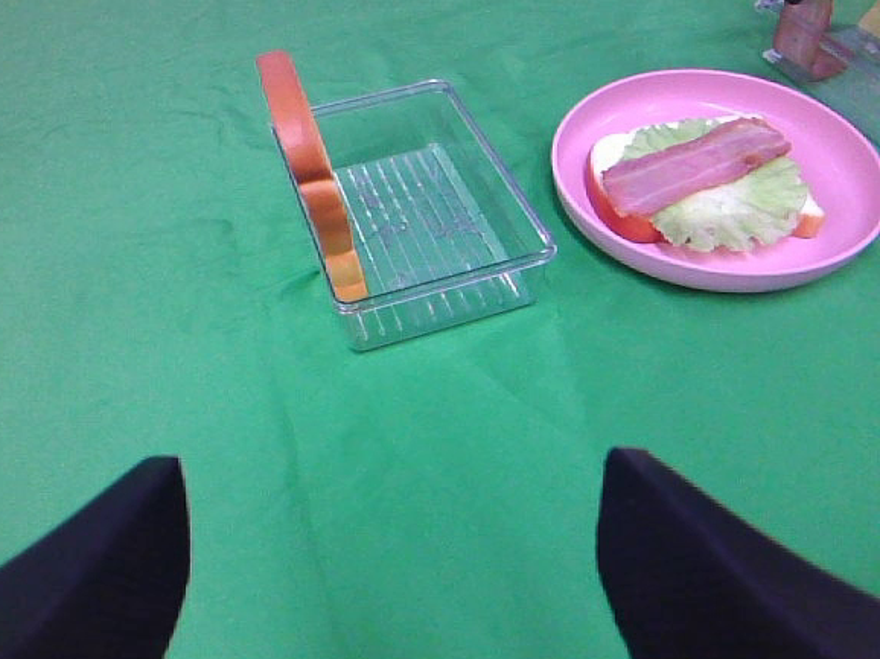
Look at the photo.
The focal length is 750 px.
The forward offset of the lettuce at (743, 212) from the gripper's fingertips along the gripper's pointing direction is 359 millimeters.
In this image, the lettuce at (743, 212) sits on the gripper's right.
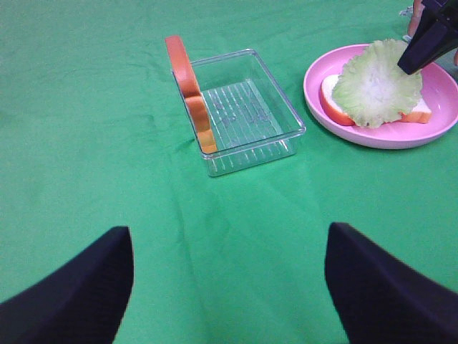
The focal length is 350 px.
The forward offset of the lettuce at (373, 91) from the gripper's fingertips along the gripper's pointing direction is 370 millimeters.
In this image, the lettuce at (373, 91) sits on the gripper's right.
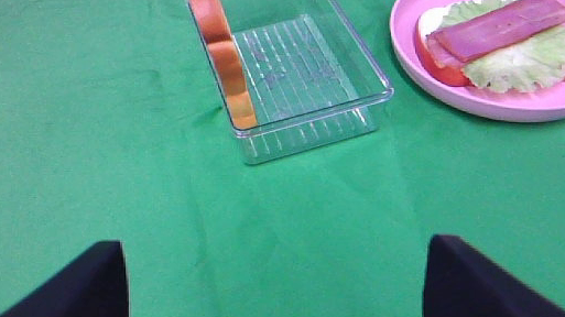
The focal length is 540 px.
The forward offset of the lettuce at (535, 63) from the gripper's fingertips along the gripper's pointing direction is 360 millimeters.
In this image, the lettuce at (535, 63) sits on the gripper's right.
